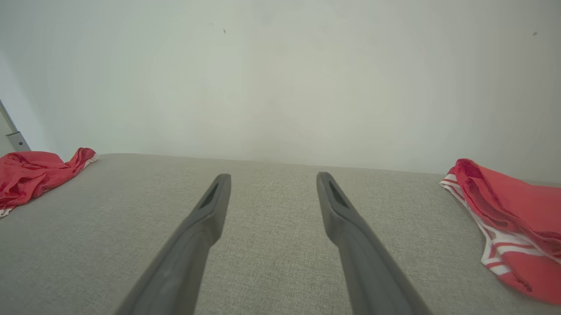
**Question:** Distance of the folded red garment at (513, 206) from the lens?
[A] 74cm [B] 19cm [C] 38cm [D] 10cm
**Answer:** B

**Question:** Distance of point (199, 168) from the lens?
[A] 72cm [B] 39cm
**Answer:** B

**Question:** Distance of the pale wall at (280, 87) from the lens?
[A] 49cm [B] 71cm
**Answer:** A

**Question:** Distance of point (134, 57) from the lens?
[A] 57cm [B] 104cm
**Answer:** A

